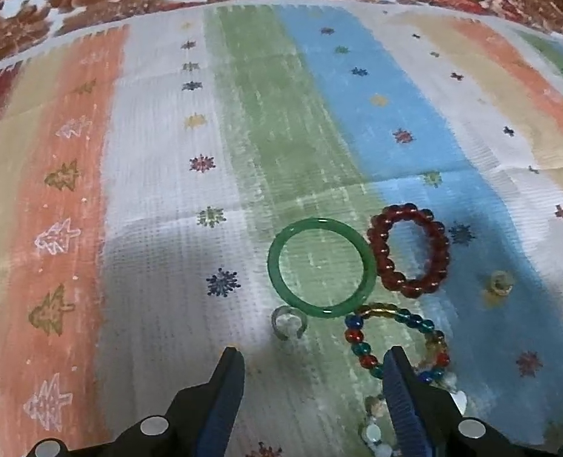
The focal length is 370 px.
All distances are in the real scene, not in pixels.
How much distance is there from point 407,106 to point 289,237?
21.7 cm

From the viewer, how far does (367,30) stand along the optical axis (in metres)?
0.49

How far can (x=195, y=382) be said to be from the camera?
0.20 meters

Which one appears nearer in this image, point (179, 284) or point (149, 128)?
point (179, 284)

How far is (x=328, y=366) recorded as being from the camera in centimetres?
21.5

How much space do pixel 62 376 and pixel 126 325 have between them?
5.8cm

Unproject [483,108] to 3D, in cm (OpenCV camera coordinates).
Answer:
(24.0, -15.3, 38.9)

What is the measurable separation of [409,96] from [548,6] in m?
0.84

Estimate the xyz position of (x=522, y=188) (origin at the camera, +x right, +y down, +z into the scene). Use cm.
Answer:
(23.7, -4.6, 31.3)

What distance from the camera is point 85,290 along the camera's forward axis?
0.24 metres

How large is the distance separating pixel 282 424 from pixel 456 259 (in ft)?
0.58

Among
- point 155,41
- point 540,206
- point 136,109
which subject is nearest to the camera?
point 540,206

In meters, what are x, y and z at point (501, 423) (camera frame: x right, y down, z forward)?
(0.144, 0.126, 0.188)

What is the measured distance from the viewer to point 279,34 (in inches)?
18.08

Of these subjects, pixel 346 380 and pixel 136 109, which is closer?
pixel 346 380

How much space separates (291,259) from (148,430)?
0.628ft

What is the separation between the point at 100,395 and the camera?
7.61 inches

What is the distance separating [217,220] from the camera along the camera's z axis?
278 millimetres

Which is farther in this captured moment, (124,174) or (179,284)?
(124,174)

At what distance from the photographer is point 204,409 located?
8.3cm

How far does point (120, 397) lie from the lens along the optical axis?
194 millimetres

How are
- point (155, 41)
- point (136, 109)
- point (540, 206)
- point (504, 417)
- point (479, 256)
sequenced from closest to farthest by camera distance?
point (504, 417), point (479, 256), point (540, 206), point (136, 109), point (155, 41)

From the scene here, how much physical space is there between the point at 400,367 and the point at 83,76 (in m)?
0.48
